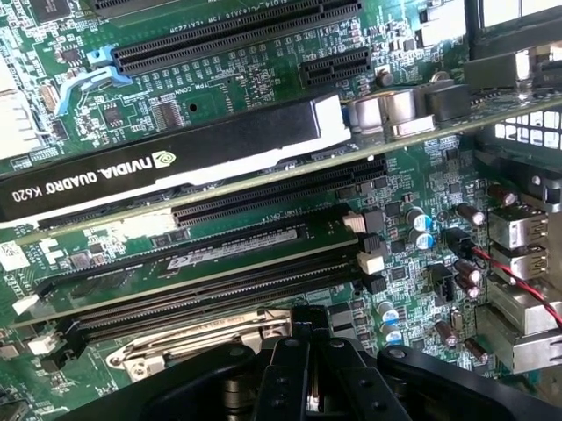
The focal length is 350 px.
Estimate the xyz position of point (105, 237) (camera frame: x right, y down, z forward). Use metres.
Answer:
(-0.078, 0.010, 0.154)

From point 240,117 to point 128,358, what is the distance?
15.1 cm

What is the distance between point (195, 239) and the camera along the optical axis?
0.156 meters

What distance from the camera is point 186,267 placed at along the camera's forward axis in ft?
0.451

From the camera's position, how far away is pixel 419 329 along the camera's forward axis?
0.181m

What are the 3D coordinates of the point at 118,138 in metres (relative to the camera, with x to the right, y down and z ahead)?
(-0.066, -0.031, 0.140)

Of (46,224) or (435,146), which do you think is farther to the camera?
(435,146)

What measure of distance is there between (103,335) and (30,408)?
0.069 meters

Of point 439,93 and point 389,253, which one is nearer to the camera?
point 439,93

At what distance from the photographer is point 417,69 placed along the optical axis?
13.8cm

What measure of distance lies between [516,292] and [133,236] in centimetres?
17.5

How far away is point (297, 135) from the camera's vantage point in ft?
0.242

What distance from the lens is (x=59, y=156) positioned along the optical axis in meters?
0.141

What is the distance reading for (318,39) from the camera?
0.433 ft

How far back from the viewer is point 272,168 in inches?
3.01

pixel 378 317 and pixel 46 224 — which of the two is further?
pixel 378 317

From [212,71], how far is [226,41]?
0.61 inches
